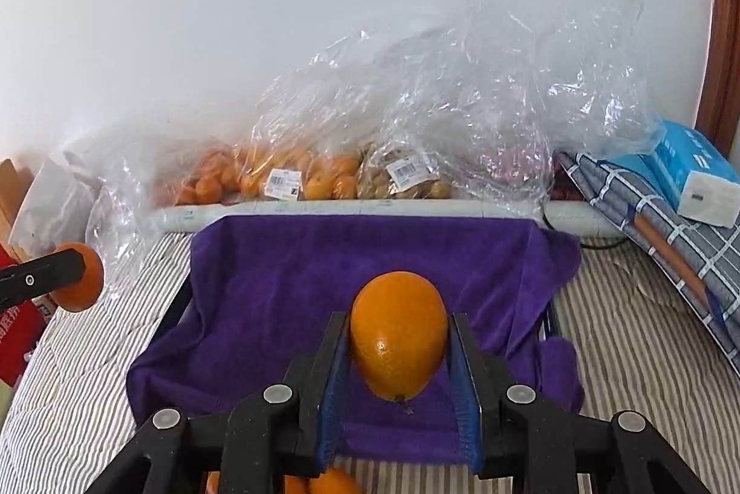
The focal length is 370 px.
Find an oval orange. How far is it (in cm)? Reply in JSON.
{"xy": [399, 336], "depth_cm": 10.7}
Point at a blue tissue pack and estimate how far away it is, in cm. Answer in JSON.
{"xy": [694, 171], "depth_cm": 28.2}
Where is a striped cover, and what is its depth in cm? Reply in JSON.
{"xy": [663, 361], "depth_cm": 23.9}
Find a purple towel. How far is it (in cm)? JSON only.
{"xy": [331, 276], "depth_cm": 34.7}
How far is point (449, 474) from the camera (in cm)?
20.7
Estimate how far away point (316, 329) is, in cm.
30.1
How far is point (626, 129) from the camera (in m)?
0.34
